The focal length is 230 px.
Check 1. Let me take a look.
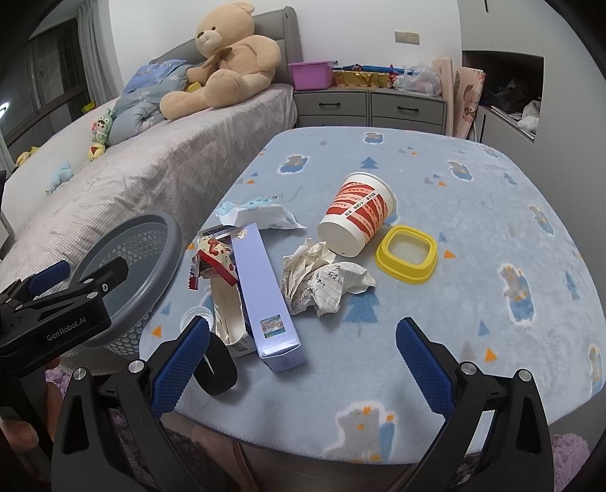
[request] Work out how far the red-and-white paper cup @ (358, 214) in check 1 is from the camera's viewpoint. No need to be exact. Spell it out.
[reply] Twenty-three centimetres.
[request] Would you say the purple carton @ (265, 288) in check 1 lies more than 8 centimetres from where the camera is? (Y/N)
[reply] Y.
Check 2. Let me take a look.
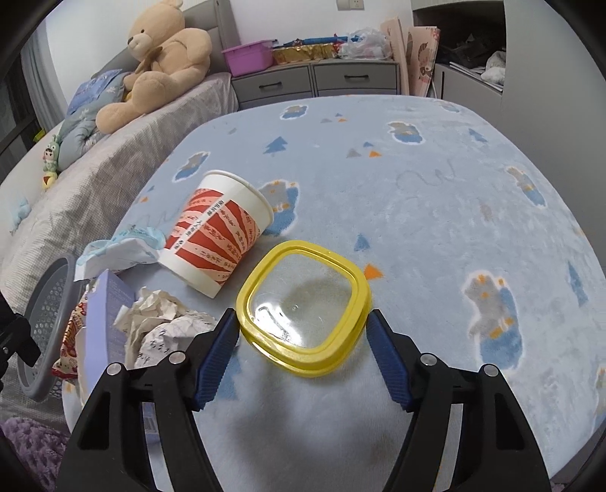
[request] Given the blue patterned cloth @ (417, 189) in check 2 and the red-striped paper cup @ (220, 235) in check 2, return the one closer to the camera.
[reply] The red-striped paper cup.
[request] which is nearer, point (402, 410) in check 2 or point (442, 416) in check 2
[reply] Point (442, 416) in check 2.
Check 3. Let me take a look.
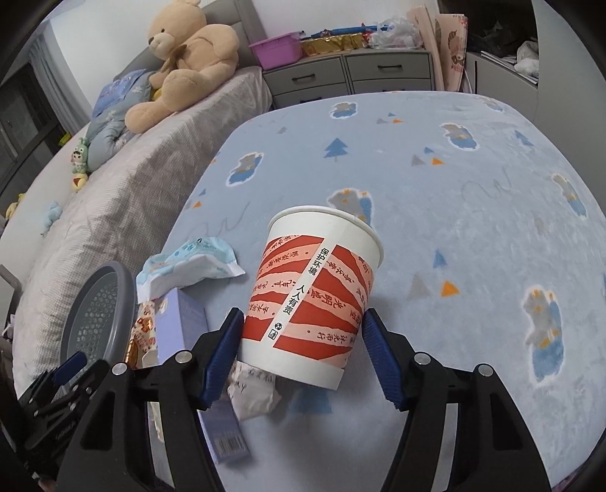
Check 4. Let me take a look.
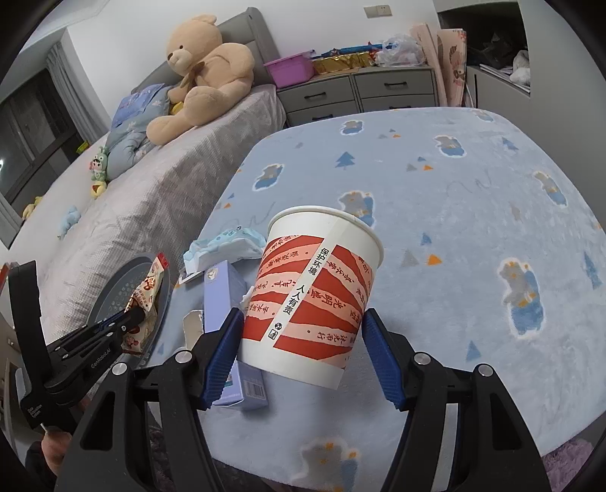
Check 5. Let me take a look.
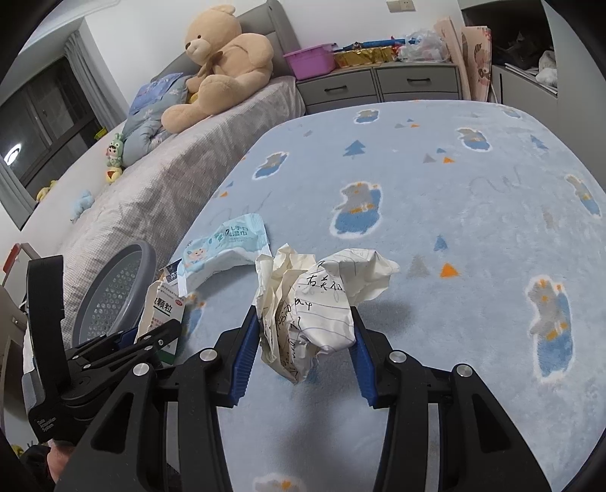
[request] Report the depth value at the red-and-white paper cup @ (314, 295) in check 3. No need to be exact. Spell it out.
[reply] Ten centimetres.
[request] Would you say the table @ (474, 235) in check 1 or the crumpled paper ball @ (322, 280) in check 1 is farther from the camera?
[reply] The table.
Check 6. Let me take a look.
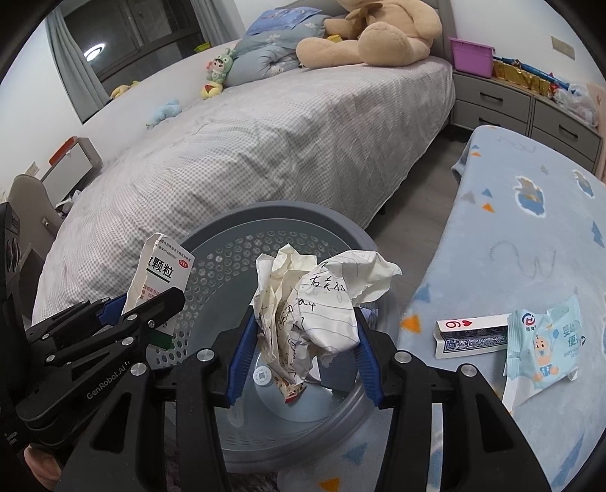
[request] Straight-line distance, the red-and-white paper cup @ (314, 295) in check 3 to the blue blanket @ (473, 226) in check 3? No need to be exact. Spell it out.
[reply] Nineteen centimetres.
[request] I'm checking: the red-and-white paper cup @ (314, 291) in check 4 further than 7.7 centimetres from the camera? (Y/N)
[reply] Y.
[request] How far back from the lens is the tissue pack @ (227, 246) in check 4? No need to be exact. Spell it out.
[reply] Twenty-six centimetres.
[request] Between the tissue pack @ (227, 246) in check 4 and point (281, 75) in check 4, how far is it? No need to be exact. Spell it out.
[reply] One hundred twenty-nine centimetres.
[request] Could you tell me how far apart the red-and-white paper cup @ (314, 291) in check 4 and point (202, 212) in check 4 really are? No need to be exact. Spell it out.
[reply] Seventy-two centimetres.
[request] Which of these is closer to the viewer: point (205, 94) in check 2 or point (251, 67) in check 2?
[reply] Point (205, 94) in check 2.
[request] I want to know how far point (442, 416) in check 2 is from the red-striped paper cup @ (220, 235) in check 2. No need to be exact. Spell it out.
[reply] Fifteen centimetres.
